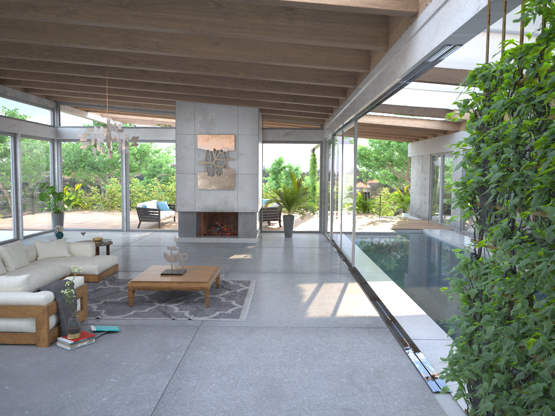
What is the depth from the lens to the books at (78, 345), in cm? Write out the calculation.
Edge pixels: (56, 344), (94, 342)
Real span parallel to the image plane: about 38.3 cm
Span in the image = sqrt((94 - 56)^2 + (344 - 342)^2) = 38 px
Focal length: about 480 px
Depth = focal length * real span / span in the image = 480 * 38.3 / 38 = 483.8 cm
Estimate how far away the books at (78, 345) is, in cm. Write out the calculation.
Edge pixels: (56, 344), (94, 342)
Real span parallel to the image plane: about 38.7 cm
Span in the image = sqrt((94 - 56)^2 + (344 - 342)^2) = 38 px
Depth = focal length * real span / span in the image = 480 * 38.7 / 38 = 488.8 cm
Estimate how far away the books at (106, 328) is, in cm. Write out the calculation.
Edge pixels: (90, 328), (118, 328)
Real span parallel to the image plane: about 30.6 cm
Span in the image = 118 - 90 = 28 px
Depth = focal length * real span / span in the image = 480 * 30.6 / 28 = 524.6 cm
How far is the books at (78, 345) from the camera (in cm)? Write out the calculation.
Edge pixels: (56, 344), (94, 342)
Real span parallel to the image plane: about 38.3 cm
Span in the image = sqrt((94 - 56)^2 + (344 - 342)^2) = 38 px
Depth = focal length * real span / span in the image = 480 * 38.3 / 38 = 483.8 cm
